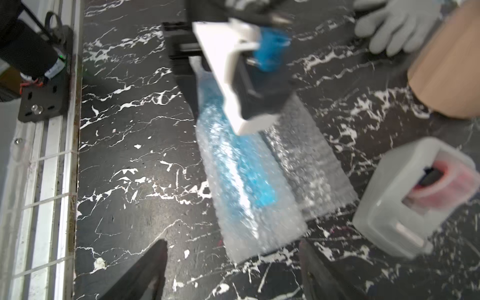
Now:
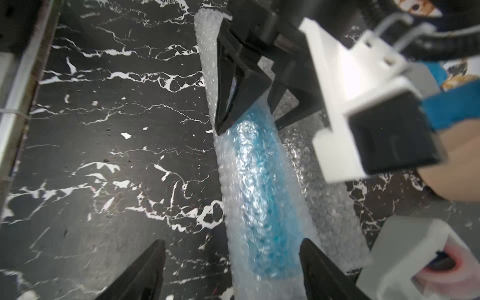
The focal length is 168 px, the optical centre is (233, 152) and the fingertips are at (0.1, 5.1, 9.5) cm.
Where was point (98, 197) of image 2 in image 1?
[127, 192]
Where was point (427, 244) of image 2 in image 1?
[413, 165]
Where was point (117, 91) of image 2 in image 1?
[126, 117]
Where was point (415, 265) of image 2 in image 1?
[403, 187]
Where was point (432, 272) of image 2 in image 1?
[421, 189]
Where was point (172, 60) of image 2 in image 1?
[159, 81]
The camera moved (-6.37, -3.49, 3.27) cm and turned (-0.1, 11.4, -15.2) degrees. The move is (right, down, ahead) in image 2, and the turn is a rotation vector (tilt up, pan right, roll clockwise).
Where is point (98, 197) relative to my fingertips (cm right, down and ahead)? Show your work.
Match in image 1: (127, 192)
Lens distortion: small
Without the rotation = (127, 192) rotated by (0.1, -11.4, 15.2) degrees = (64, 159)
Parallax in y = 159 − 197 = -38 px
Pixels from centre = 159 − 152 = 7 px
Depth = (focal length × move down − pixels from centre × move ahead) / parallax = (168 × (-3.49) − 7 × 3.27) / (-38) = (-586.32 − 22.89) / (-38) = -609.21 / (-38) = 16.0 cm
Right of the camera ≈ -12.8 cm
Down from the camera ≈ 4.0 cm
From the fingertips = (right, down, depth) − fingertips = (-12.8, 4.0, 16.0) − (0.1, 5.1, 9.5) = (-12.9, -1.1, 6.5) cm
Is that point where the fingertips would close? no
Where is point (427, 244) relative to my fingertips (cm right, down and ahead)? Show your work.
Match in image 1: (413, 165)
Lens distortion: small
Without the rotation = (413, 165) rotated by (0.1, -11.4, 15.2) degrees = (346, 198)
Parallax in x = 346 − 427 = -81 px
Pixels from centre = 346 − 233 = 113 px
Depth = (focal length × move right − pixels from centre × move ahead) / parallax = (168 × (-6.37) − 113 × 3.27) / (-81) = (-1070.16 − 369.51) / (-81) = -1439.67 / (-81) = 17.8 cm
Right of the camera ≈ 20.6 cm
Down from the camera ≈ 9.1 cm
From the fingertips = (right, down, depth) − fingertips = (20.6, 9.1, 17.8) − (0.1, 5.1, 9.5) = (20.5, 4.0, 8.3) cm
Is that point where the fingertips would close? no
